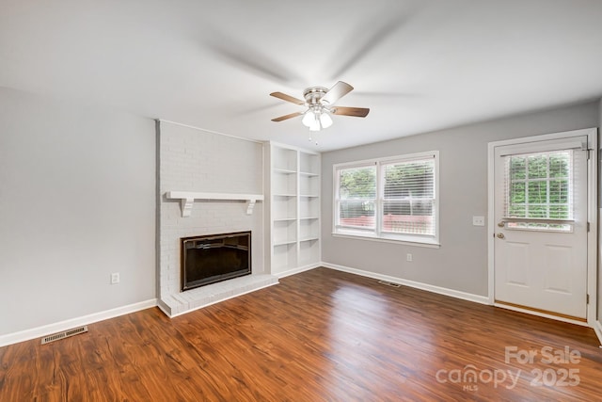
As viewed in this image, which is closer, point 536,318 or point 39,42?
point 39,42

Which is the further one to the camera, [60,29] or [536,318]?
[536,318]

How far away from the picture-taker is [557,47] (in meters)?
1.75

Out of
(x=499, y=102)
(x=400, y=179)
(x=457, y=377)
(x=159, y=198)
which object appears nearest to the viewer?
(x=457, y=377)

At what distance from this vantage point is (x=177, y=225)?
3477mm

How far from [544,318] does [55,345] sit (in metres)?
5.23

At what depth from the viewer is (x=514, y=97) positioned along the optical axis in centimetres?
258

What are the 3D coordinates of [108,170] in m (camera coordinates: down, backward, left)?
(-0.35, -2.96, 2.27)

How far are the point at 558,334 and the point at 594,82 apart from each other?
8.06ft

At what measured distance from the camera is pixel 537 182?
118 inches

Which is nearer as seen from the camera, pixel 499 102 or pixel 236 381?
pixel 236 381

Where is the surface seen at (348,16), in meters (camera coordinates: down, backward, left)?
(-1.08, -1.47, -0.28)

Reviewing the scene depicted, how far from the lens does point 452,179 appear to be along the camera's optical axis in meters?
3.67

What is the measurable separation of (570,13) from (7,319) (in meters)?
4.99

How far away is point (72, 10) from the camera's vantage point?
1434 mm

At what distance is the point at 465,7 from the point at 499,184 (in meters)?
2.65

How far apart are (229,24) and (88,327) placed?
333 centimetres

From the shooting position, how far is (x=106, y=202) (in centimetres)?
295

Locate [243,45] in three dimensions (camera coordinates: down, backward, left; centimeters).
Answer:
(-108, -174, 40)

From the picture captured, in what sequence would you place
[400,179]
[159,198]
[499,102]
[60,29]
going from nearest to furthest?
1. [60,29]
2. [499,102]
3. [159,198]
4. [400,179]

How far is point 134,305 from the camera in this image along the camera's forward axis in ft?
10.3

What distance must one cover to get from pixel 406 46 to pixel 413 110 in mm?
1346

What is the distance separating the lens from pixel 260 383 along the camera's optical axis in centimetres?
191
